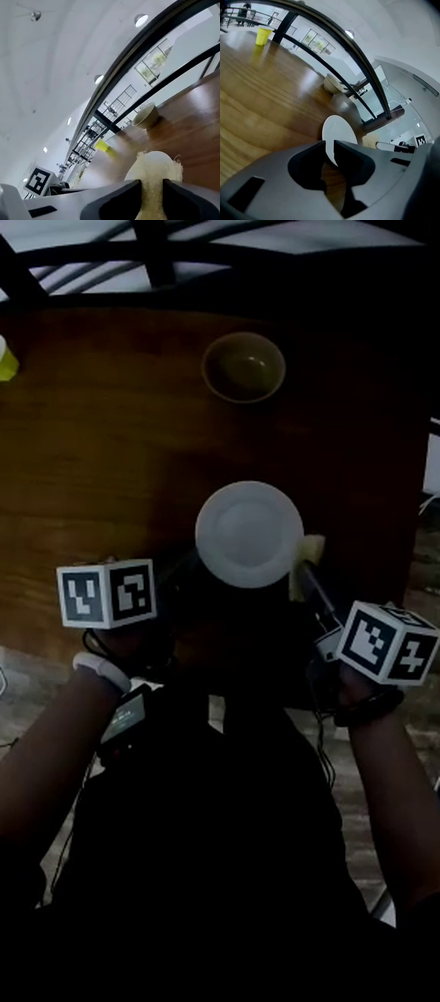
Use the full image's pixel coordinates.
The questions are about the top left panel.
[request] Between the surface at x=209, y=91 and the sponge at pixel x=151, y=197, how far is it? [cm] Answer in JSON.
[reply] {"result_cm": 29.2}
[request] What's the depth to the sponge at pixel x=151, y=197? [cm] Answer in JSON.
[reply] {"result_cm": 7.4}
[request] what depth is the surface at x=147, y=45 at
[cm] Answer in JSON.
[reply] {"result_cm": 39.0}
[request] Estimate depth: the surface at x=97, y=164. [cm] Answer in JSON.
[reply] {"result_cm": 60.1}
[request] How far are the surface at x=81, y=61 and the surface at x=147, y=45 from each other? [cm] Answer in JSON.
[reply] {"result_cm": 501.5}
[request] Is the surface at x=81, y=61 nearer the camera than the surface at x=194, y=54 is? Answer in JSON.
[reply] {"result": false}
